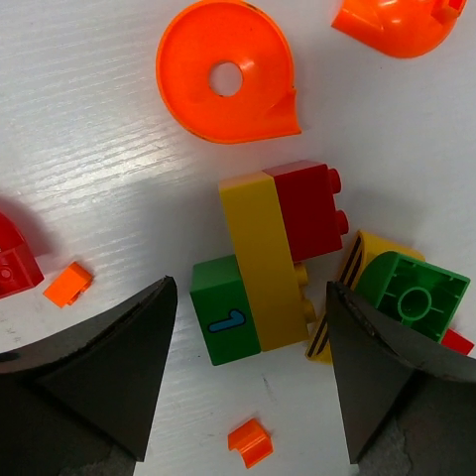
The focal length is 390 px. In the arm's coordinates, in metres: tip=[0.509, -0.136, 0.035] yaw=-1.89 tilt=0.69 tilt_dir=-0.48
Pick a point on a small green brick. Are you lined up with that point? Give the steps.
Small green brick: at (217, 292)
Going straight down, the gripper lands at: (250, 286)
Error right in the image ≈ -0.012 m
Error up in the image ≈ 0.001 m
Image right, in the arm's axes = (cos(yaw), sin(yaw)) = (cos(-1.89), sin(-1.89)) = (-0.314, -0.949)
Image up, in the arm's axes = (-sin(yaw), cos(yaw)) = (0.949, -0.314)
Move = error right * image right + error up * image up = -0.012 * (-0.314, -0.949) + 0.001 * (0.949, -0.314) = (0.005, 0.011) m
New position = tip + move = (0.509, -0.136) + (0.005, 0.011) = (0.514, -0.125) m
Length of the move = sqrt(0.005^2 + 0.011^2) = 0.012 m
Lined up (within 0.02 m)? 0.012 < 0.02, so yes
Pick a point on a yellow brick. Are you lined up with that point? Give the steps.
Yellow brick: at (270, 275)
Going straight down, the gripper lands at: (250, 286)
Error right in the image ≈ 0.006 m
Error up in the image ≈ 0.006 m
Image right, in the arm's axes = (cos(yaw), sin(yaw)) = (cos(-1.89), sin(-1.89)) = (-0.314, -0.949)
Image up, in the arm's axes = (-sin(yaw), cos(yaw)) = (0.949, -0.314)
Move = error right * image right + error up * image up = 0.006 * (-0.314, -0.949) + 0.006 * (0.949, -0.314) = (0.004, -0.008) m
New position = tip + move = (0.509, -0.136) + (0.004, -0.008) = (0.513, -0.144) m
Length of the move = sqrt(0.004^2 + (-0.008)^2) = 0.009 m
Lined up (within 0.02 m)? 0.009 < 0.02, so yes
